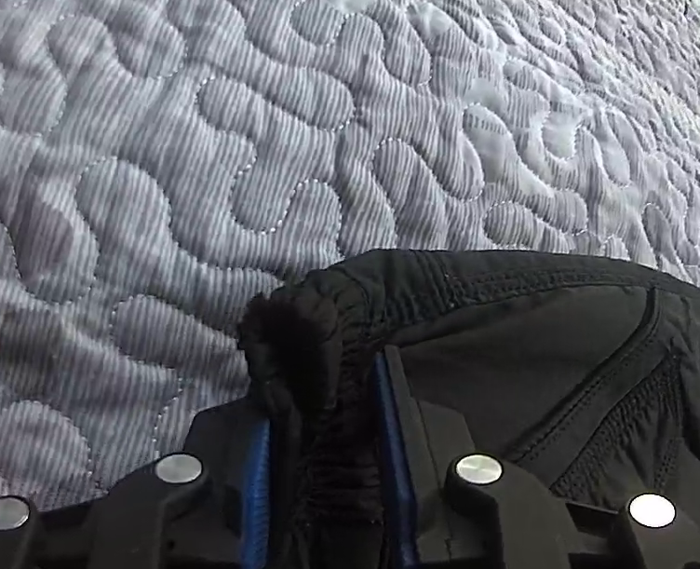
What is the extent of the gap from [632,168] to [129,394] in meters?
0.21

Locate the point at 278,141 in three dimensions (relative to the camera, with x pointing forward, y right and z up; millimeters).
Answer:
(153, -20, 39)

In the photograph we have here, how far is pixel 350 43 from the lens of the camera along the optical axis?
172 millimetres

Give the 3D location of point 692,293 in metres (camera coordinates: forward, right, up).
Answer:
(0.204, 0.139, -0.008)

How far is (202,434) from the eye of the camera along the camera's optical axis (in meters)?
0.09

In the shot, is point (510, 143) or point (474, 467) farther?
point (510, 143)

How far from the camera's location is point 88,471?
0.375 ft

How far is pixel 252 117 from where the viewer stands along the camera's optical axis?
0.15 metres

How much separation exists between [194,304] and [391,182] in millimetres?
69

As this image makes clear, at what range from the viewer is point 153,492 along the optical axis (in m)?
0.07

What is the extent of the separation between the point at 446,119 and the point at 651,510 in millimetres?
143

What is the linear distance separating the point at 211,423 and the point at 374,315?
5.1 cm

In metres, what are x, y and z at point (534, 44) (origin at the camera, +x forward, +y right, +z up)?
(0.216, 0.079, 0.099)

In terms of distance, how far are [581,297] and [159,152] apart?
0.427 feet

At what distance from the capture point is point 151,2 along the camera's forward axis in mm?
143

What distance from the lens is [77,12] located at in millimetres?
132

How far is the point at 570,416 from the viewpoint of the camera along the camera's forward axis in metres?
0.16

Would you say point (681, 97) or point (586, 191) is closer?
point (586, 191)

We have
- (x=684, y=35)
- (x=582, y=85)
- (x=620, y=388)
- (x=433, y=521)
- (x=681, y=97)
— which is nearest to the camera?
(x=433, y=521)

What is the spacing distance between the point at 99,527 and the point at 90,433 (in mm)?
57

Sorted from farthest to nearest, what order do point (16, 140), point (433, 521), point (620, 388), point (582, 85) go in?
point (582, 85), point (620, 388), point (16, 140), point (433, 521)

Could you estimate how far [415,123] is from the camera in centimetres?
17.5

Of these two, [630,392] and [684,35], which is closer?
[630,392]
